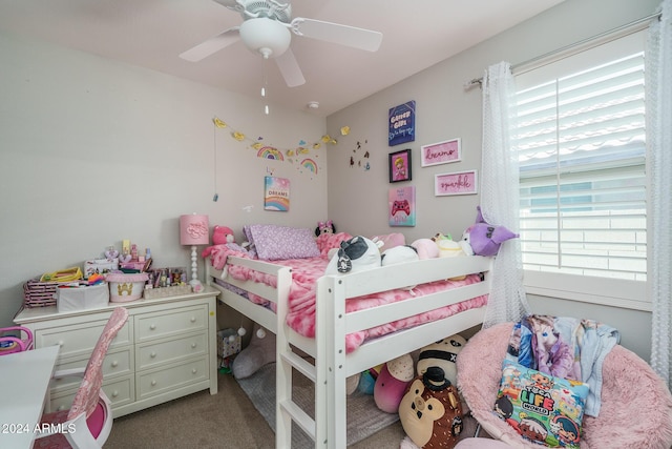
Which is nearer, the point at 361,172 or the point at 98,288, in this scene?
the point at 98,288

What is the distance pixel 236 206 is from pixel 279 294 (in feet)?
5.41

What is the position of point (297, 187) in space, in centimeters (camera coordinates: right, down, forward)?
(-42, -40, 325)

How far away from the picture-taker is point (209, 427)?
6.06 ft

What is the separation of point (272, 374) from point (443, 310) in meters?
1.57

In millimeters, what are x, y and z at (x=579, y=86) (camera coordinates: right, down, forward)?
(1371, -776, 1686)

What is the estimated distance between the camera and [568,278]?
172 cm

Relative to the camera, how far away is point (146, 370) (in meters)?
1.97

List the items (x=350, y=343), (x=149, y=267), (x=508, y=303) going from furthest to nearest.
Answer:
1. (x=149, y=267)
2. (x=508, y=303)
3. (x=350, y=343)

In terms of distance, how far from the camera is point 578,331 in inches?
61.9

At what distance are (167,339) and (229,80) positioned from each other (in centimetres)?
212

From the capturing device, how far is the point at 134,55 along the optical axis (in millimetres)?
2221

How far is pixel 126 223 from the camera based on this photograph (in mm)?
2316

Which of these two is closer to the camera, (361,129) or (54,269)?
(54,269)

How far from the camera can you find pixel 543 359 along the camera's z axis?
5.16 feet

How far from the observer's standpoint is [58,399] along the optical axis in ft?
5.55

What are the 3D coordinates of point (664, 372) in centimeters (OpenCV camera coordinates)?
(149, 67, 135)

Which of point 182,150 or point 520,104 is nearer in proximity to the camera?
point 520,104

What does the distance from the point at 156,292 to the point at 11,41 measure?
1892 millimetres

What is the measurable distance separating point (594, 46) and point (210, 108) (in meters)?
2.77

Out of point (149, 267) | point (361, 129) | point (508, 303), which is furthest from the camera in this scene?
point (361, 129)

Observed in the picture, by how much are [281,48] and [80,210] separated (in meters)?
1.89

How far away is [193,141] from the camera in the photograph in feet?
8.60
